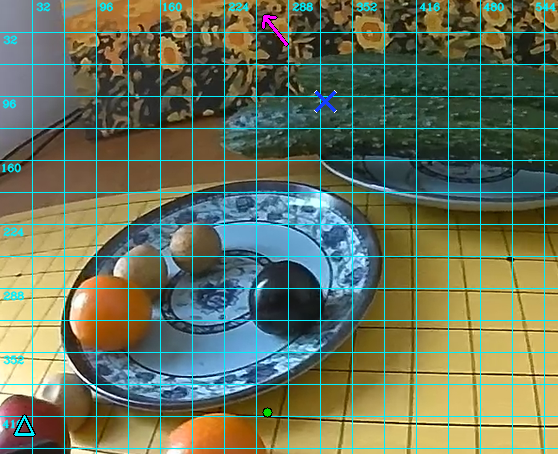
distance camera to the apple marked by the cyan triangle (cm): 13.6
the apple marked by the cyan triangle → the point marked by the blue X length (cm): 20.4
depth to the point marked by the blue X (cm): 25.4
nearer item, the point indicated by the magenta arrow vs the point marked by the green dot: point marked by the green dot
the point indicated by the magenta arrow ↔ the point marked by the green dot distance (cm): 33.8
